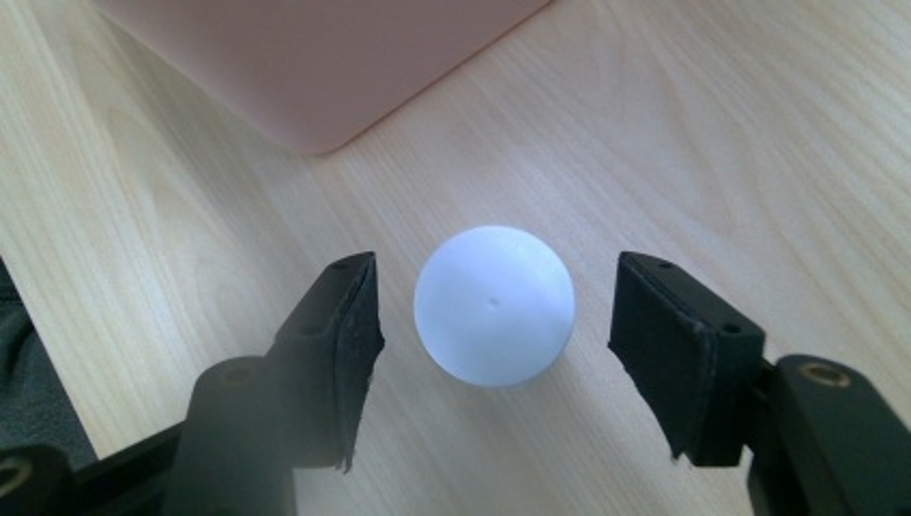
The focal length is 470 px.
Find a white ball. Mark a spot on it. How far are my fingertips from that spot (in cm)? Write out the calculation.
Where the fingertips would meet: at (491, 284), depth ~ 11.2 cm
White ball: at (495, 299), depth ~ 11.6 cm
Forward = object depth - fingertip depth = 11.6 - 11.2 = 0.4 cm
Right of the fingertips ~ 0.1 cm
Down from the fingertips ~ 0.4 cm
Straight-line distance = sqrt(forward**2 + right**2 + down**2) = sqrt(0.4**2 + 0.1**2 + 0.4**2) = 0.6 cm
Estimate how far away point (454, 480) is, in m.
0.16
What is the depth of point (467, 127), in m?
0.18
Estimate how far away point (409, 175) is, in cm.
18.1
